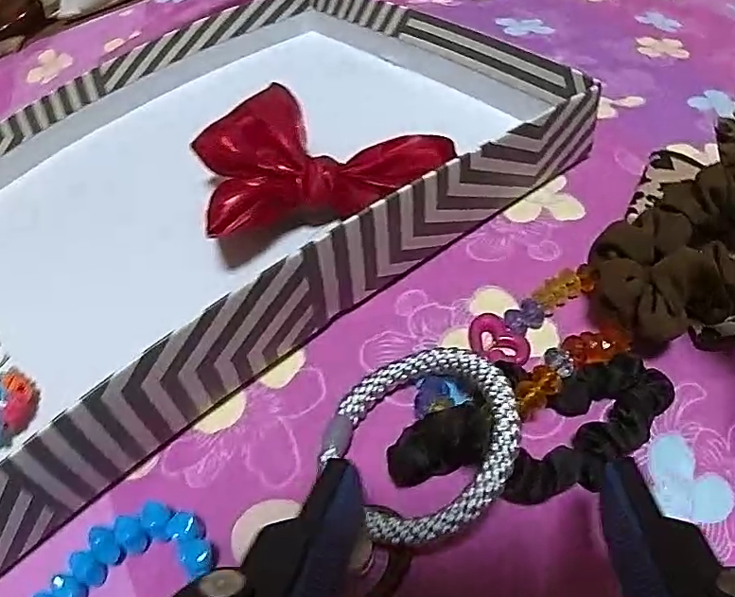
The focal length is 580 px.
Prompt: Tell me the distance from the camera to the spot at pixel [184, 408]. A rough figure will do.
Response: 16 centimetres.

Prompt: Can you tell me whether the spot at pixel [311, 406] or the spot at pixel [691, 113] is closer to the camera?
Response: The spot at pixel [311, 406].

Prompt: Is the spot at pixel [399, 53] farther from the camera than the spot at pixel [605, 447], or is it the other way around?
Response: The spot at pixel [399, 53].

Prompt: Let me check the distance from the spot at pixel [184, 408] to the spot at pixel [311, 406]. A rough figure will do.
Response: 4 centimetres.

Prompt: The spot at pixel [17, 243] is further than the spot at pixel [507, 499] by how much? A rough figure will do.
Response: 11 centimetres.

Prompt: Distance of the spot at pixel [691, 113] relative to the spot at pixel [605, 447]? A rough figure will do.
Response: 22 centimetres.

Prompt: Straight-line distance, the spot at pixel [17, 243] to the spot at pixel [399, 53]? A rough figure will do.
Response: 22 centimetres.

